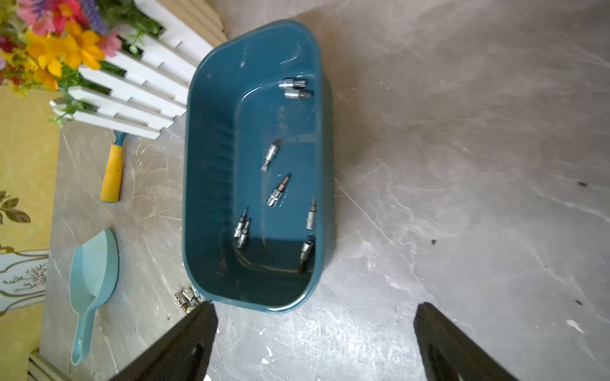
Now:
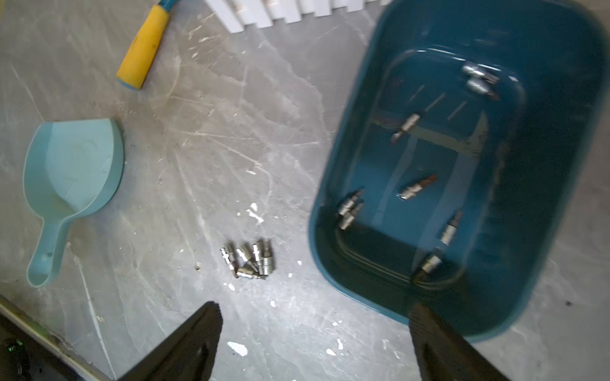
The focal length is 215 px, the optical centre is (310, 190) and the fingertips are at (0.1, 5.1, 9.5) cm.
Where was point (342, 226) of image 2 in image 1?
[238, 246]
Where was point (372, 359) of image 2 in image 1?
[295, 358]
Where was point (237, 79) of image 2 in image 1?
[164, 167]
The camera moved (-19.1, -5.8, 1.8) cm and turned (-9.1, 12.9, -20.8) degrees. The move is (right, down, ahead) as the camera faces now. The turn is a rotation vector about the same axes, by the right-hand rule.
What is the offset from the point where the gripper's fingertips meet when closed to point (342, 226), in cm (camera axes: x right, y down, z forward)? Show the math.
Same point in image 1: (238, 246)
Lens distortion: small
With the camera's turn undone = (238, 246) rotated by (9.1, -12.9, 20.8) degrees = (171, 175)
Parallax in x = 171 - 342 = -171 px
Pixels from centre = 171 - 310 = -139 px
Depth = (focal length * move right - pixels from centre * move ahead) / parallax = (215 * (-19.1) - (-139) * 1.8) / (-171) = (-4106.5 - (-250.2)) / (-171) = -3856.3 / (-171) = 22.6 cm
Right of the camera ~ 3.3 cm
Down from the camera ~ 3.5 cm
Offset = (right, down, depth) - fingertips = (3.3, 3.5, 22.6) - (0.1, 5.1, 9.5) = (3.2, -1.6, 13.1) cm
Between the fingers? no
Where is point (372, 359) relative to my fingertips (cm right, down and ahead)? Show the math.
Same point in image 1: (295, 358)
Lens distortion: small
With the camera's turn undone = (295, 358) rotated by (9.1, -12.9, 20.8) degrees = (198, 295)
Parallax in x = 198 - 372 = -174 px
Pixels from centre = 198 - 310 = -112 px
Depth = (focal length * move right - pixels from centre * move ahead) / parallax = (215 * (-19.1) - (-112) * 1.8) / (-174) = (-4106.5 - (-201.6)) / (-174) = -3904.9 / (-174) = 22.4 cm
Right of the camera ~ 6.4 cm
Down from the camera ~ 16.4 cm
Offset = (right, down, depth) - fingertips = (6.4, 16.4, 22.4) - (0.1, 5.1, 9.5) = (6.3, 11.3, 12.9) cm
Between the fingers? no
